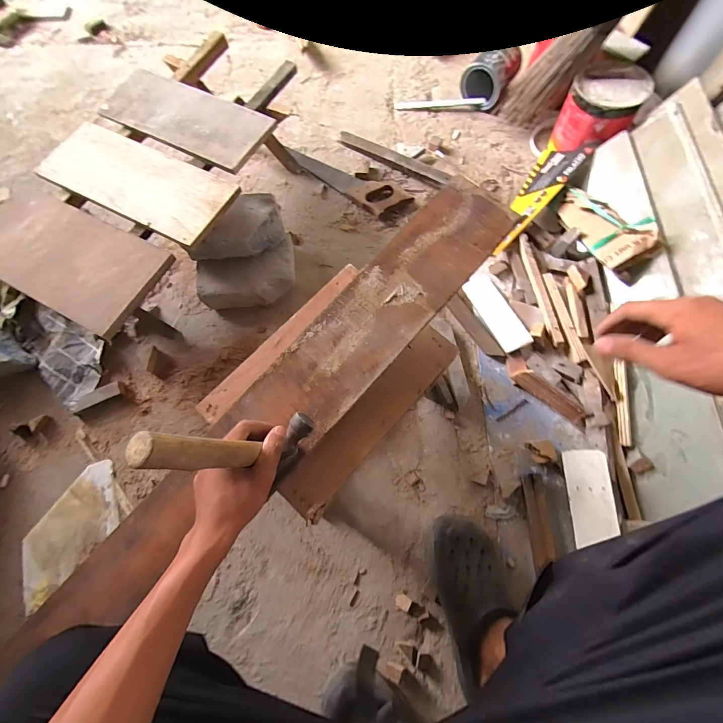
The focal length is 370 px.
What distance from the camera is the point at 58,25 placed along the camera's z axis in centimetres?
132.1

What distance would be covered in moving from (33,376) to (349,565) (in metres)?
0.752

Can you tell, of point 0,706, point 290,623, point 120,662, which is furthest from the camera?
point 290,623

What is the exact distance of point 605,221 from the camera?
74.8 cm

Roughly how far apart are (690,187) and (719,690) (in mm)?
773

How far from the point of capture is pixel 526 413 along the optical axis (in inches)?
28.39

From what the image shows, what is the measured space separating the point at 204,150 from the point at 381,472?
0.710 metres

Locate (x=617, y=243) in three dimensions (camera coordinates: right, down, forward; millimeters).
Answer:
(499, -229, 716)

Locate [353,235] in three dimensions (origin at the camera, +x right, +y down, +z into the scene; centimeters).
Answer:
(-1.9, -30.0, 87.7)

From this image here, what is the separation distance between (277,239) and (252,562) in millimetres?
626

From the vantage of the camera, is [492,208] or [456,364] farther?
[456,364]

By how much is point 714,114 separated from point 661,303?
0.678m

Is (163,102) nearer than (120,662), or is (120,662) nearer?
(120,662)

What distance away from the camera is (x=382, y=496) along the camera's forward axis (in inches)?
26.90

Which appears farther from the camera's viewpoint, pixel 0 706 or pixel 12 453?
pixel 12 453

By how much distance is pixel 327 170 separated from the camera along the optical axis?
93.9 centimetres

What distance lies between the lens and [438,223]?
532mm

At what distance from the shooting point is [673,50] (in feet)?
2.753

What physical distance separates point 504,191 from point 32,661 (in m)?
1.121

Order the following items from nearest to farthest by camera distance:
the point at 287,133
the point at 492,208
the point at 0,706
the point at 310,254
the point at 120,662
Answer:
the point at 120,662 < the point at 0,706 < the point at 492,208 < the point at 310,254 < the point at 287,133

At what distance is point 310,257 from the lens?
86.3cm

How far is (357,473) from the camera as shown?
0.693 meters

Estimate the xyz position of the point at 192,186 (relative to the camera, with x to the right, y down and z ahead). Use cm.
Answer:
(-31.0, -32.1, 67.3)
